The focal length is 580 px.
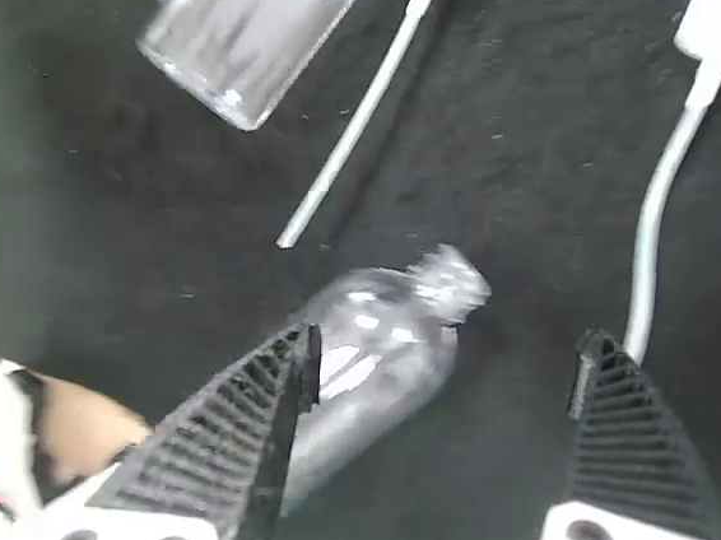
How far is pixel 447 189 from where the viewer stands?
0.599 feet

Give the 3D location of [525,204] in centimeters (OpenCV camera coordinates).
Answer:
(5.1, -2.0, 17.8)

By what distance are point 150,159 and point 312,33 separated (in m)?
0.073

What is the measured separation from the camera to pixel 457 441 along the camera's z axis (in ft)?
0.614

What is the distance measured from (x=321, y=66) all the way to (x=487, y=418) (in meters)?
0.126

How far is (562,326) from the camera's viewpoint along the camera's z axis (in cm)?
17.8

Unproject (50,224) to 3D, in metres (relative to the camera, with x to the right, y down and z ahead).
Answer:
(-0.116, -0.017, 0.217)

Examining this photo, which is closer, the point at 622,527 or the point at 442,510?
the point at 622,527

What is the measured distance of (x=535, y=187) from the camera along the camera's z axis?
6.95 inches

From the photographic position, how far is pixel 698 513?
3.08 inches

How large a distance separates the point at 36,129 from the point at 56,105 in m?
0.012

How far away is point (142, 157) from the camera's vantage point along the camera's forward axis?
0.207 metres

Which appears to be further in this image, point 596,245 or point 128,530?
point 596,245

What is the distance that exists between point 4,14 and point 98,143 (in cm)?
6.4

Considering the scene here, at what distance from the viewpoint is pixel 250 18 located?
0.175 meters

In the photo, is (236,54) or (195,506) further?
(236,54)

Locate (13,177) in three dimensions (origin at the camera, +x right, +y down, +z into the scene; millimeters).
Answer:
(-131, -35, 220)

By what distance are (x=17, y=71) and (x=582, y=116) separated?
202mm

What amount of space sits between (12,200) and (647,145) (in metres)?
0.222

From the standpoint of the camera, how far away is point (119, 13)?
0.677 ft

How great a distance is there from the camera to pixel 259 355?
0.382 feet
